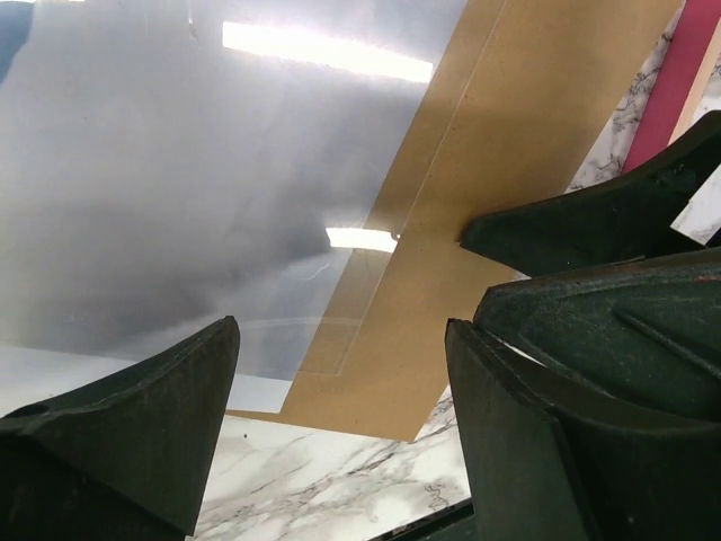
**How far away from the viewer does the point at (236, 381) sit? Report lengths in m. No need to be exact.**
0.18 m

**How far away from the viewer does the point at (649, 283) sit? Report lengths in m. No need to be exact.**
0.12 m

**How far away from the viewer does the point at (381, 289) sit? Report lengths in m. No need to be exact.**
0.20 m

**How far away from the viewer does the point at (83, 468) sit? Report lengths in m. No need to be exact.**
0.07 m

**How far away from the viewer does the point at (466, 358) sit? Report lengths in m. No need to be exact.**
0.12 m

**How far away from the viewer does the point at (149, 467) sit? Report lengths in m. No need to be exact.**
0.09 m

